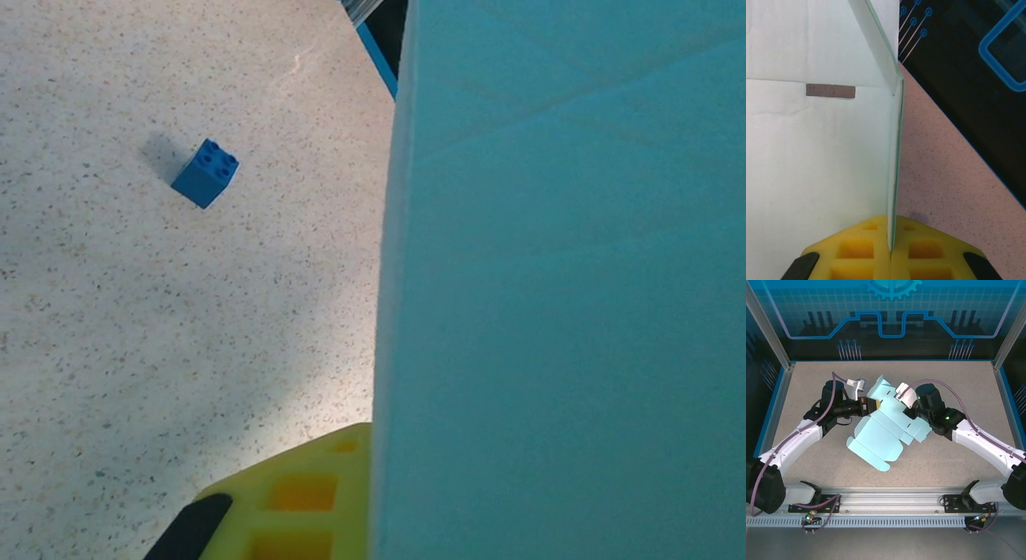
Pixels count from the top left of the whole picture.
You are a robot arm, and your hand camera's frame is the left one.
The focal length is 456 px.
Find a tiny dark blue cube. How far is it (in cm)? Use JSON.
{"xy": [207, 172], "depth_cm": 34.5}
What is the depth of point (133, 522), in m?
0.26
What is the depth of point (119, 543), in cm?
24.9
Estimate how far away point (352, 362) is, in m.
0.43
